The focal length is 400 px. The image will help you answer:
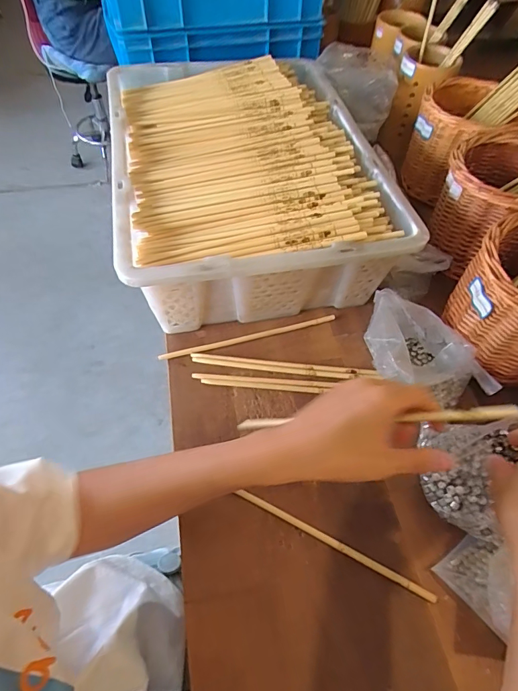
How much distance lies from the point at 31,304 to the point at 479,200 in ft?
5.341

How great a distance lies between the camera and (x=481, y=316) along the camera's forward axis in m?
0.454

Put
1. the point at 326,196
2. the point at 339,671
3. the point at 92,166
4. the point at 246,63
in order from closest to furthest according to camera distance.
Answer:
the point at 339,671
the point at 326,196
the point at 246,63
the point at 92,166

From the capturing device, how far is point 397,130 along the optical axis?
30.17 inches

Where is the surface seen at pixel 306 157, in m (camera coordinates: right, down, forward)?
(0.062, -0.244, 0.521)

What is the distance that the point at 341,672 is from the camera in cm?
35.3

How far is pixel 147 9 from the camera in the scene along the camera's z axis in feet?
2.260

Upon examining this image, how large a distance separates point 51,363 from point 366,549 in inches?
51.83

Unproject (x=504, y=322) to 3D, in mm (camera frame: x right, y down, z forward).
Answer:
(265, -25, 433)

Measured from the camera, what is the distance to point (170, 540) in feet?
2.045

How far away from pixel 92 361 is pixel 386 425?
131.8 cm

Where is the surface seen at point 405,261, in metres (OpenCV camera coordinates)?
(0.208, -0.119, 0.569)

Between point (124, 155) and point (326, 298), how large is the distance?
34.1 cm

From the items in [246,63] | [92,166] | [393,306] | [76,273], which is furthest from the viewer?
[92,166]

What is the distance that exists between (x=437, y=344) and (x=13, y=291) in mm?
1723

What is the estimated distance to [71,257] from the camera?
1.731m

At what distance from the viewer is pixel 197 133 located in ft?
1.879

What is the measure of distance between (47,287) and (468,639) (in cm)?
174.0

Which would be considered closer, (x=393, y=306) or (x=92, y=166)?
(x=393, y=306)

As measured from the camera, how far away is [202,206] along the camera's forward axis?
489mm

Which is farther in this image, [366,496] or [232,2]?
[232,2]

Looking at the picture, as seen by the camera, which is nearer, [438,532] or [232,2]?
[438,532]

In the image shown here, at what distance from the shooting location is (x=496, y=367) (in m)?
0.487
